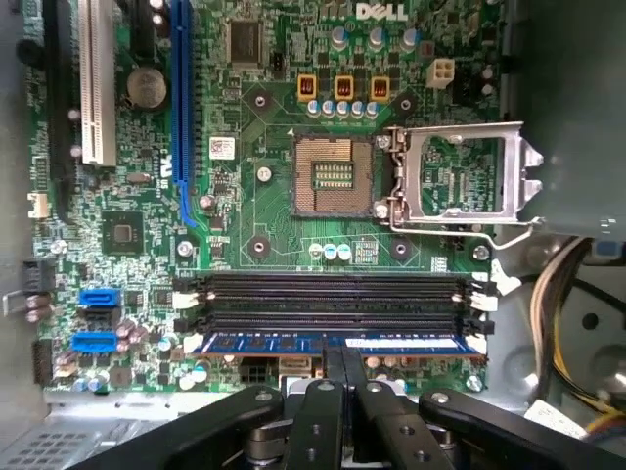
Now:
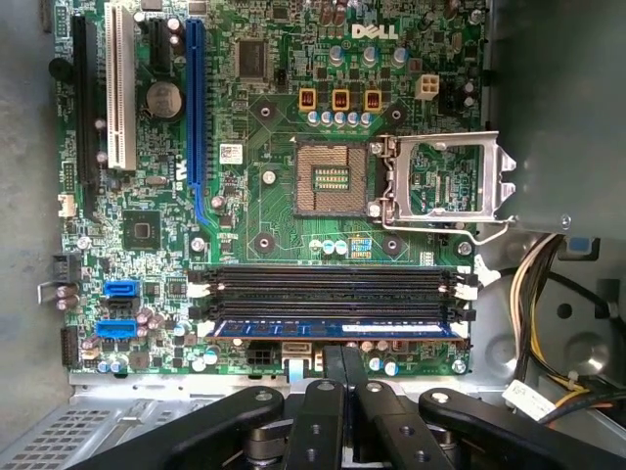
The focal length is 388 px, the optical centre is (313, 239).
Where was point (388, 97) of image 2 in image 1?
[397, 85]
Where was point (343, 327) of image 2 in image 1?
[347, 341]
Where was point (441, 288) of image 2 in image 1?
[455, 297]
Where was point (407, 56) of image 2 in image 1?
[418, 38]
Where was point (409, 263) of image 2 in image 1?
[419, 270]
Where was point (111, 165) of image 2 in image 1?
[86, 161]
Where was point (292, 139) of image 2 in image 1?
[290, 132]
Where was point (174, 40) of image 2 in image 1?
[157, 20]
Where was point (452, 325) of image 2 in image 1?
[467, 338]
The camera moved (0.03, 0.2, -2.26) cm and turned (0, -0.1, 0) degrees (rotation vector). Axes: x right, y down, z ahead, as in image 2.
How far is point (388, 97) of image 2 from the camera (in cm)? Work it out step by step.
In image 1: (397, 85)
Lens distortion: small
Without the rotation = (397, 85) rotated by (0, 0.1, 0) degrees = (398, 85)
Parallax in y = 85 - 97 = -12 px
Pixels from centre = 85 - 239 = -154 px
Depth = (focal length · move down - pixels from centre · move ahead) / parallax = (388 · 0.2 - (-154) · (-2.26)) / (-12) = (77.6 - 348.04) / (-12) = -270.44 / (-12) = 22.5 cm
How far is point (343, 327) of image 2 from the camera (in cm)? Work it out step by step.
In image 1: (347, 341)
Lens distortion: small
Without the rotation = (347, 341) rotated by (0, 0.1, 0) degrees = (348, 341)
Parallax in y = 341 - 327 = 14 px
Pixels from centre = 341 - 239 = 102 px
Depth = (focal length · move down - pixels from centre · move ahead) / parallax = (388 · 0.2 - 102 · (-2.26)) / 14 = (77.6 - (-230.52)) / 14 = 308.12 / 14 = 22.0 cm
